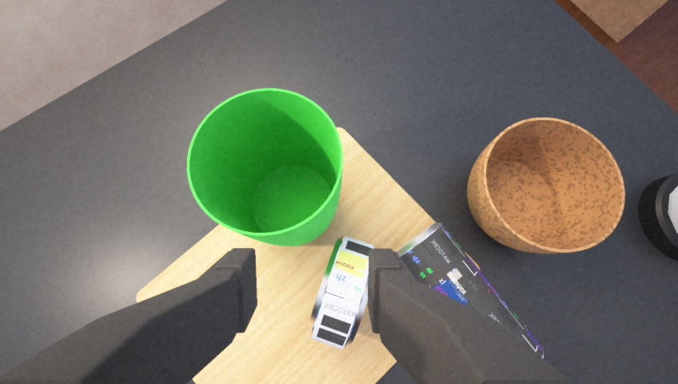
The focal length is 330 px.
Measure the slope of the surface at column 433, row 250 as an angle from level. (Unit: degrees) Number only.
2
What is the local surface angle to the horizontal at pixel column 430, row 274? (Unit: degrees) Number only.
32
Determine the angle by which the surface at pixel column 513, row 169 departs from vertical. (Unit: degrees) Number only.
90
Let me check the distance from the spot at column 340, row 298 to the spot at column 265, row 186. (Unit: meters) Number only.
0.15
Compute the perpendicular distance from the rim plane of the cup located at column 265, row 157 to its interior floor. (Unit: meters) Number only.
0.13
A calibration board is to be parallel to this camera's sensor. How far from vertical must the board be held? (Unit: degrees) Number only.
76
